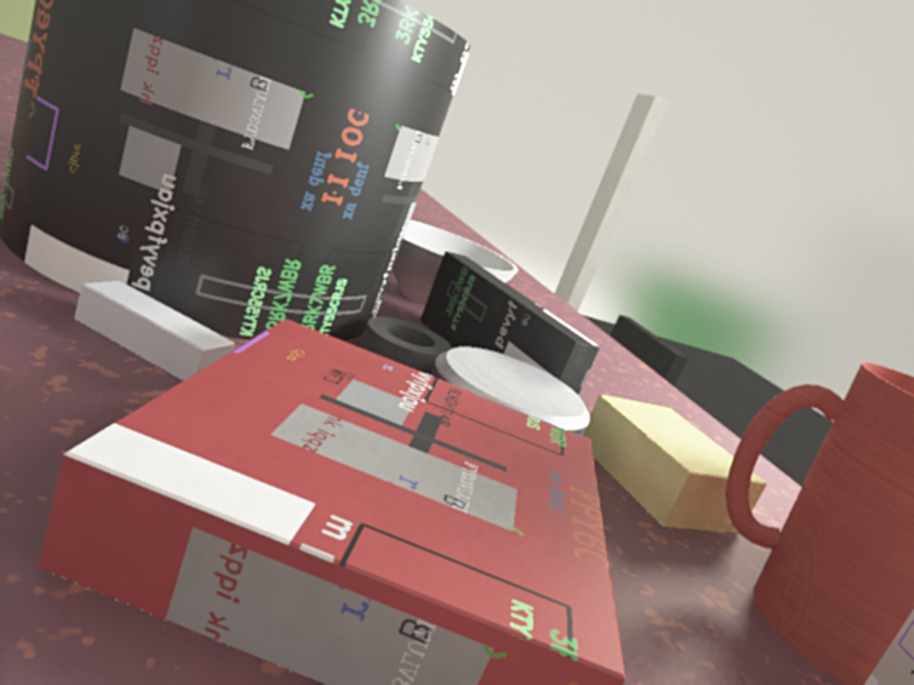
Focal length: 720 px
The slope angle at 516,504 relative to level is 0 deg.
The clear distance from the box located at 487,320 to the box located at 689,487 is 1 cm.
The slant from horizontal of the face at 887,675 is 90 deg.
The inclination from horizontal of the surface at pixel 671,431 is 0 deg.
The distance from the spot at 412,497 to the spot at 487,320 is 26 cm.
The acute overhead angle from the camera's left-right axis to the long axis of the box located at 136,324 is 23 deg.
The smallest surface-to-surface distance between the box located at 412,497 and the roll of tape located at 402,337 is 8 cm.
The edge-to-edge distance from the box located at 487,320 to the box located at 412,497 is 9 cm.
